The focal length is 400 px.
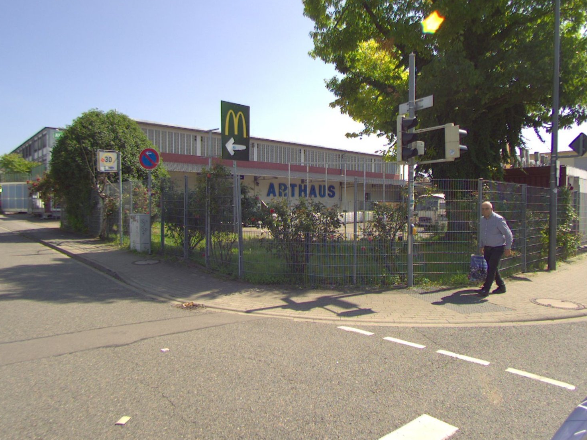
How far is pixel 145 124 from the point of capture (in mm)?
31422

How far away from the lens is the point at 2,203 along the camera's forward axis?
135 feet

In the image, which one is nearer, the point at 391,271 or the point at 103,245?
the point at 391,271

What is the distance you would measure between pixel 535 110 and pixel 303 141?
1146 inches

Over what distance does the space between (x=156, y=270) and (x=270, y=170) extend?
1207 inches

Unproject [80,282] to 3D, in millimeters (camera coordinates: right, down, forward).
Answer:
(-4227, 1193, 7652)

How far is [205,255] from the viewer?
36.0 ft

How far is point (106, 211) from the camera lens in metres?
14.2

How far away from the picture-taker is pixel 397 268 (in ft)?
28.1

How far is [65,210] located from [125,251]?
31.6 ft

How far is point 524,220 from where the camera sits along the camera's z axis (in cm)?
1112

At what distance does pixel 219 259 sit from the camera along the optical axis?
9.62 m

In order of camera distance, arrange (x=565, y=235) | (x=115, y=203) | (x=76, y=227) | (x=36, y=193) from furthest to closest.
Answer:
(x=36, y=193) > (x=76, y=227) > (x=115, y=203) > (x=565, y=235)

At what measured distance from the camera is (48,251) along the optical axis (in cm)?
1240

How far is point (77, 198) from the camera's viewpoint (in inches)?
687

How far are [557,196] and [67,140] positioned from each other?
17656mm

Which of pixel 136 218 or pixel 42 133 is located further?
pixel 42 133

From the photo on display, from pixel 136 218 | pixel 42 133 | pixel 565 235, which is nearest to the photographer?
pixel 136 218

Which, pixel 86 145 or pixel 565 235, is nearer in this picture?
pixel 565 235

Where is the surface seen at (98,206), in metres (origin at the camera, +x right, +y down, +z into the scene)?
(-7.96, -0.51, 15.69)

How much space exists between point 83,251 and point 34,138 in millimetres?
58174

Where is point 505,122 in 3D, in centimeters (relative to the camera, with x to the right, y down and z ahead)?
(699, -311, 1340)

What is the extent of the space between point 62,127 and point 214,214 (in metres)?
12.2
